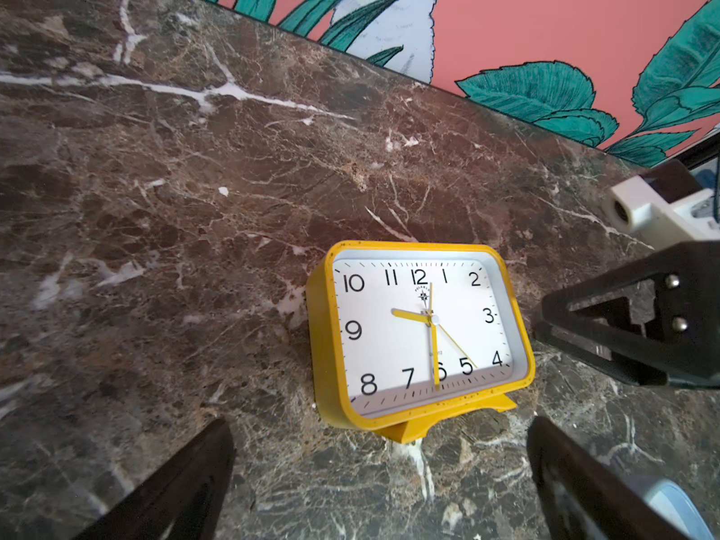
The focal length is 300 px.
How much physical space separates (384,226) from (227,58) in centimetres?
17.8

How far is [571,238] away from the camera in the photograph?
35.4 centimetres

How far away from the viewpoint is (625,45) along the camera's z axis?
1.196ft

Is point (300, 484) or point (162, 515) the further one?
point (300, 484)

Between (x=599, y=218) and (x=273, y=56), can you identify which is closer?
(x=273, y=56)

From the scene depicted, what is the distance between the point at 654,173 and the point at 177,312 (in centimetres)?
32.6

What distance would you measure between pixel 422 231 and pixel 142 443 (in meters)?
0.221

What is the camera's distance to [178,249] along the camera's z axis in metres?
0.185

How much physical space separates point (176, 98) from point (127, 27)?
0.062 m

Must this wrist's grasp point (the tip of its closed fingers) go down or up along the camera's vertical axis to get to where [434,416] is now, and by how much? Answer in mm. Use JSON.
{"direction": "down", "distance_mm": 27}

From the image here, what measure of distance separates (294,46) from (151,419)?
0.293 metres

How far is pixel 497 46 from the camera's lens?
0.353 m

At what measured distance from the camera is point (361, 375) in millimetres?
171

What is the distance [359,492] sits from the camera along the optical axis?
177 mm

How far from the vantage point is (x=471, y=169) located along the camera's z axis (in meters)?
0.322

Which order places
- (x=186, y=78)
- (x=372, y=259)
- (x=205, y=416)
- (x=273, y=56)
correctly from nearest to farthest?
(x=205, y=416) → (x=372, y=259) → (x=186, y=78) → (x=273, y=56)

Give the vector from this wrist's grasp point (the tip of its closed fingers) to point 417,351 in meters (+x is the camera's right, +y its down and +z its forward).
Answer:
(0.031, -0.001, 0.092)

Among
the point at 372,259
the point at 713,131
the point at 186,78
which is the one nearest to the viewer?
the point at 372,259

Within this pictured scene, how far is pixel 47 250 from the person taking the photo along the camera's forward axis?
0.530 feet

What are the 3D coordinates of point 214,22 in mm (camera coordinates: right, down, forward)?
(-119, -192, 254)

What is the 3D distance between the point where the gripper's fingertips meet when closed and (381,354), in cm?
8.3

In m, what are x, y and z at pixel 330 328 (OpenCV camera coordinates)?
(-0.015, 0.028, 0.161)

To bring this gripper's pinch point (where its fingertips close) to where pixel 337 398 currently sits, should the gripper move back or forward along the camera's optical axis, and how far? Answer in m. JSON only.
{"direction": "forward", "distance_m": 0.056}

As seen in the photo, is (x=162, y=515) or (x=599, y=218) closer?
(x=162, y=515)

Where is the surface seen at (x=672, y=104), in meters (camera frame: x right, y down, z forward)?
(0.512, -0.253, 0.458)

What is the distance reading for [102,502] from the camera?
0.457 feet

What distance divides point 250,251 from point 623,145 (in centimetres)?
69.1
